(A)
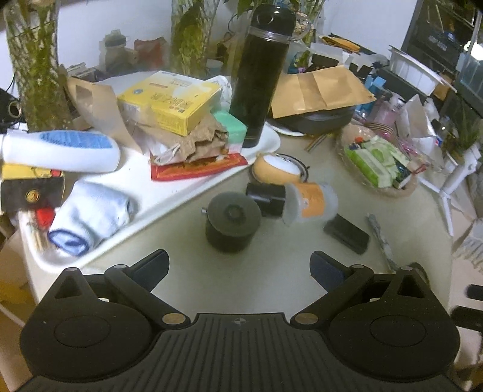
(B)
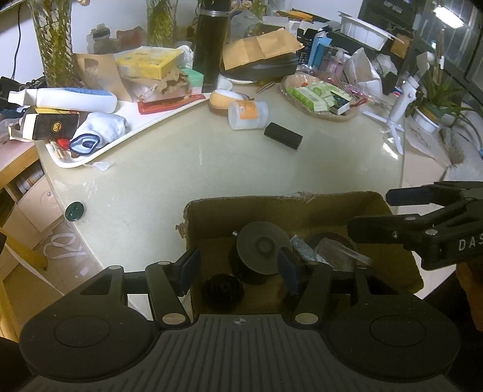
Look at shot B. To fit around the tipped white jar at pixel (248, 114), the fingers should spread 2.9 inches.
